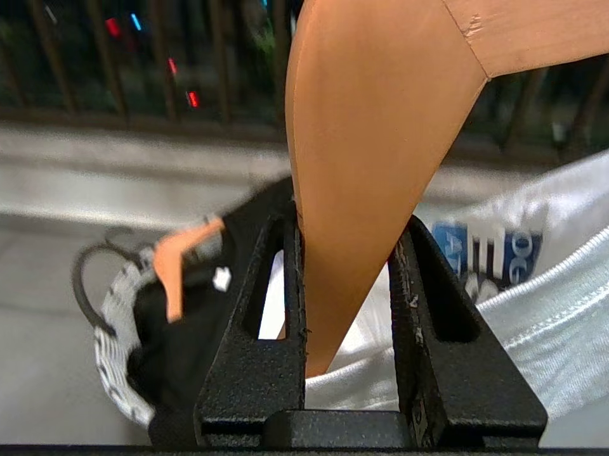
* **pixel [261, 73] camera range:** 90 centimetres
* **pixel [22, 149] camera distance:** 98 centimetres
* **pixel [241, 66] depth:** 89 centimetres
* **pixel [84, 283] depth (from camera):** 102 centimetres
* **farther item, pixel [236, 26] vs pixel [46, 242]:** pixel [46, 242]
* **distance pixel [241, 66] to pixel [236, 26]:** 8 centimetres
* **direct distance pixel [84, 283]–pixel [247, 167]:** 50 centimetres
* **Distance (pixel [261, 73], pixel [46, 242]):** 75 centimetres
